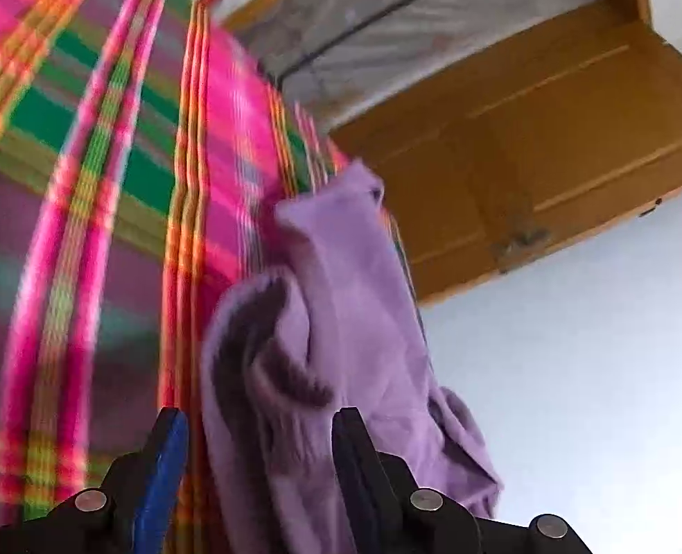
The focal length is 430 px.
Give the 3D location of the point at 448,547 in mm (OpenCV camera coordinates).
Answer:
(22, 48, 65)

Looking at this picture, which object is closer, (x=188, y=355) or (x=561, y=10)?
(x=188, y=355)

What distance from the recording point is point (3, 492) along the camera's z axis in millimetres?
96

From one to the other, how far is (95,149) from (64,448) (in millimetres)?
158

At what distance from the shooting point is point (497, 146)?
1409 mm

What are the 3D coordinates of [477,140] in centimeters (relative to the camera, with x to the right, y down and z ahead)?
(51.8, -50.2, 147.2)

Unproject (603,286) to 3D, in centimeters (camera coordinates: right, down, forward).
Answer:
(89.9, 1.5, 125.6)

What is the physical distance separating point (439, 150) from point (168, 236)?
148.5 cm

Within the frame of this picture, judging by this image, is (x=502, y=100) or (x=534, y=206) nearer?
(x=534, y=206)

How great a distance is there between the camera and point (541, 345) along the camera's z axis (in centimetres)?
131.5

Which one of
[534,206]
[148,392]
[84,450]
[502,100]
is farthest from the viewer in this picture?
[502,100]

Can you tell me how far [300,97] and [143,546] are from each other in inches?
76.34

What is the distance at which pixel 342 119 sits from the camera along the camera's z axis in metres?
1.967

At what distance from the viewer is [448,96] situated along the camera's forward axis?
5.429ft

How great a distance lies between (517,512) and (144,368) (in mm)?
1359

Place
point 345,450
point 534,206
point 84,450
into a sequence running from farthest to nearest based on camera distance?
point 534,206 > point 84,450 > point 345,450

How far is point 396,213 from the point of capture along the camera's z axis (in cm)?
153.8

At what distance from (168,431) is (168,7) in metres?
0.422

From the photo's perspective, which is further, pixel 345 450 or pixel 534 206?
pixel 534 206

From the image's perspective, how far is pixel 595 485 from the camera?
1.039 m

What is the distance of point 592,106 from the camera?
1.242 m

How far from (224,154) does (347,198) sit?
0.335 feet

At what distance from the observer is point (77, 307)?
156mm
